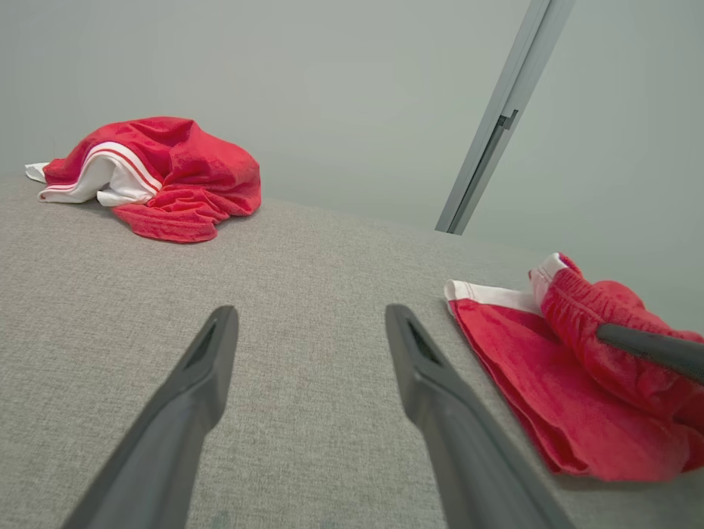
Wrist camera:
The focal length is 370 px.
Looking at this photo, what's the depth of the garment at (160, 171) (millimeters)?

338 mm

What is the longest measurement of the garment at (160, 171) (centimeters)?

20 cm

